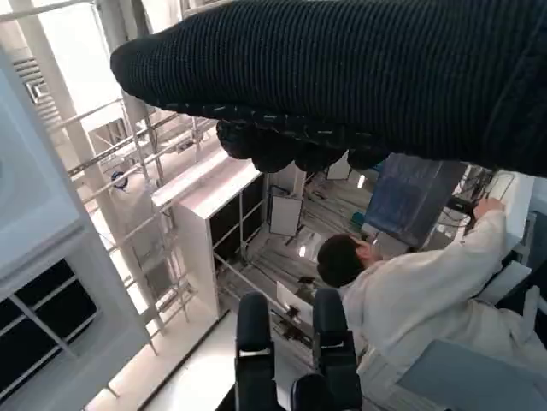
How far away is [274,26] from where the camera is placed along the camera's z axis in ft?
0.22

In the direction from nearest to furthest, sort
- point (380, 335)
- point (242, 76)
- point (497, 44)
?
point (497, 44) → point (242, 76) → point (380, 335)

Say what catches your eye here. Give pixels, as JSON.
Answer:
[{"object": "person", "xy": [410, 295]}, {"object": "screen", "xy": [410, 201]}]

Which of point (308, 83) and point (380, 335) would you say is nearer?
point (308, 83)

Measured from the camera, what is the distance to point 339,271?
1173mm

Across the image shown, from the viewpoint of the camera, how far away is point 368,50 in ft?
0.20

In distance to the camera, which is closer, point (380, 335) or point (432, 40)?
point (432, 40)

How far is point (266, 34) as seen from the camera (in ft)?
0.22

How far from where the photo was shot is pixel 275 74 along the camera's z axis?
2.69 inches

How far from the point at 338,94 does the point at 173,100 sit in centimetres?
4.1

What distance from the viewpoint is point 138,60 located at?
82mm

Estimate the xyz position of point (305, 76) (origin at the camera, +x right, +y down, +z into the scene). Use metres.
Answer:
(0.006, -0.025, 0.066)

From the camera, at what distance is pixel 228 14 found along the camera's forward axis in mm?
73

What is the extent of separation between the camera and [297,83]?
6.7 centimetres

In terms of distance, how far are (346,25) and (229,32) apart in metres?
0.03

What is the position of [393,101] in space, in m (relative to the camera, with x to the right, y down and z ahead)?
(0.022, -0.018, 0.061)

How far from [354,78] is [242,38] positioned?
0.03 m
